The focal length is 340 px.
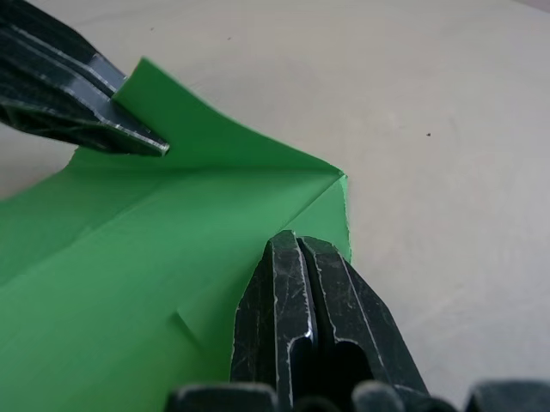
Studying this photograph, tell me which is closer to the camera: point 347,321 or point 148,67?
point 347,321

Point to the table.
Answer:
(258, 90)

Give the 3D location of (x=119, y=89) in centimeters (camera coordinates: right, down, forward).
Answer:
(-4.7, -3.4, 10.0)

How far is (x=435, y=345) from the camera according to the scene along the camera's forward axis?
89mm

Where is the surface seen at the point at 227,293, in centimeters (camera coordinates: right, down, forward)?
(-1.4, 2.6, 9.9)

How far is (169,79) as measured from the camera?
0.330 ft

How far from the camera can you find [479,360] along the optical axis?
0.087m

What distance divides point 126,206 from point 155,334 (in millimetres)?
49

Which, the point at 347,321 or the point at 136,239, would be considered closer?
the point at 347,321

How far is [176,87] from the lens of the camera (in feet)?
0.333

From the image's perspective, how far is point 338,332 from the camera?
0.189 ft

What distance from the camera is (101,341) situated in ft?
0.299

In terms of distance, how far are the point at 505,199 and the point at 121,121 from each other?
134 millimetres

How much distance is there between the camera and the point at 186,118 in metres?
0.109

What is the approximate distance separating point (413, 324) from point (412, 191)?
5.2cm

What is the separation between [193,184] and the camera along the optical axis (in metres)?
0.122

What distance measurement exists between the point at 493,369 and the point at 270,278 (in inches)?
2.55

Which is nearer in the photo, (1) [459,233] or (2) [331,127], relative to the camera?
(1) [459,233]
